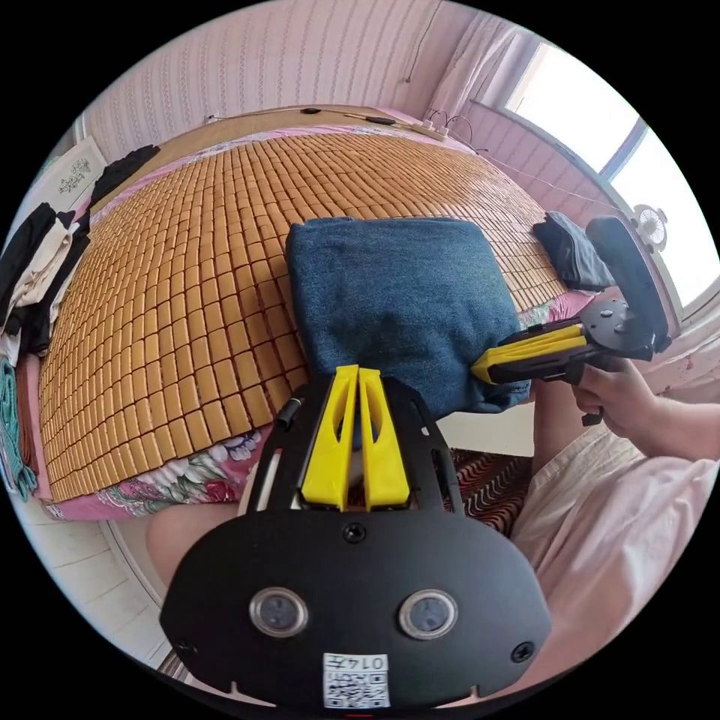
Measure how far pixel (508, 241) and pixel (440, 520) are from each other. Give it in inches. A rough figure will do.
24
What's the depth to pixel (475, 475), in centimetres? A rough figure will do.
37
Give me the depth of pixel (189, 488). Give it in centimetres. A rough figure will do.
17
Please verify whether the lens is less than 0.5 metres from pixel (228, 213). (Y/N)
Y
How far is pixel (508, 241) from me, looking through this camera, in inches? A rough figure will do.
16
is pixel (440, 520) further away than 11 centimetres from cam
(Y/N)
N
